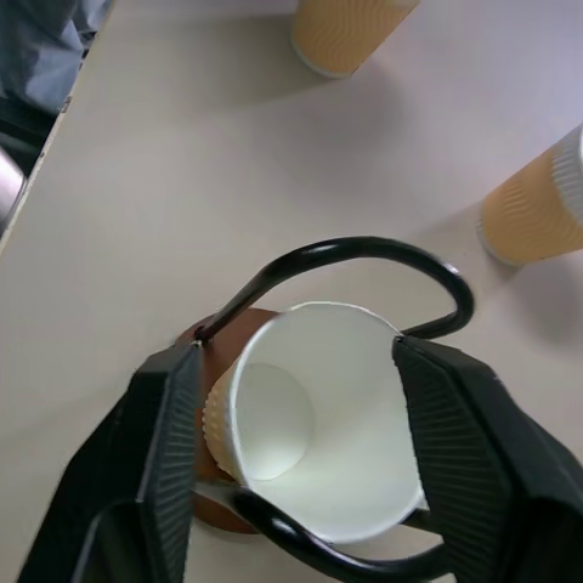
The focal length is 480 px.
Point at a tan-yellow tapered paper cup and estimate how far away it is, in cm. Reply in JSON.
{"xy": [575, 199], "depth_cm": 25.7}
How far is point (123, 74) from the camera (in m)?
0.27
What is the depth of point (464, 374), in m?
0.08
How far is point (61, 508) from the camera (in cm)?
6.1
